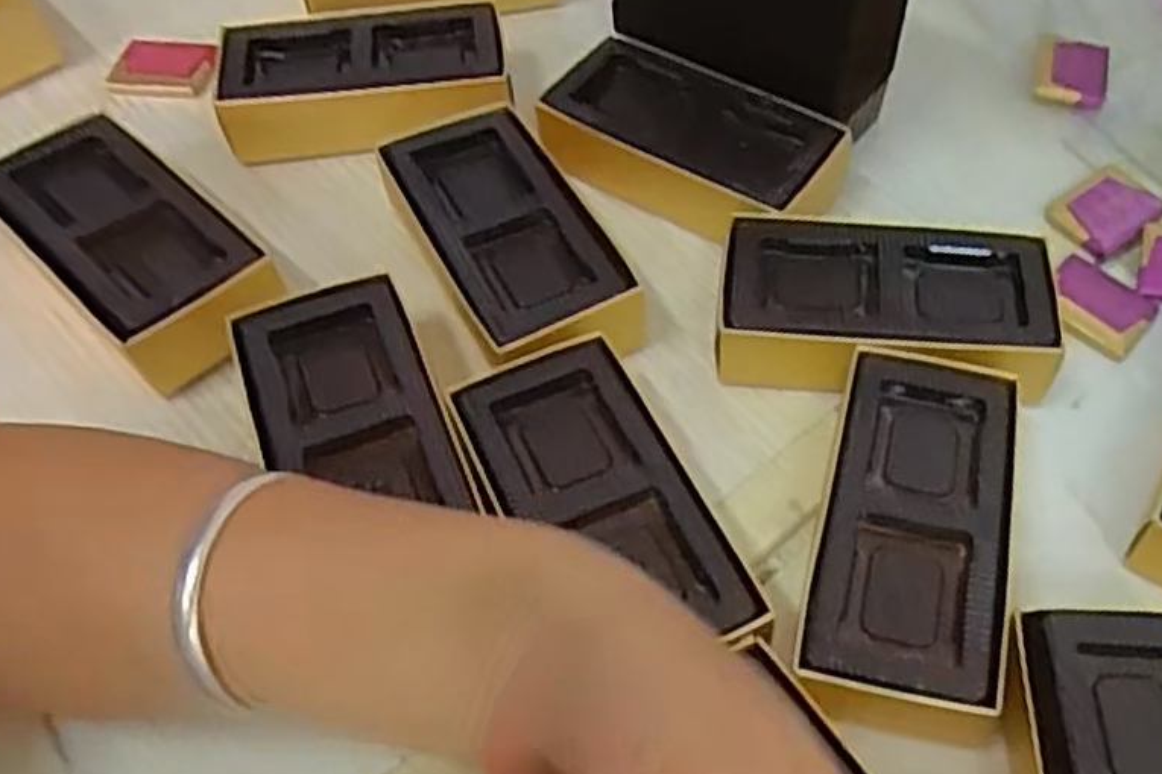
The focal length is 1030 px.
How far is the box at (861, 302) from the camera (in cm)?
36.7
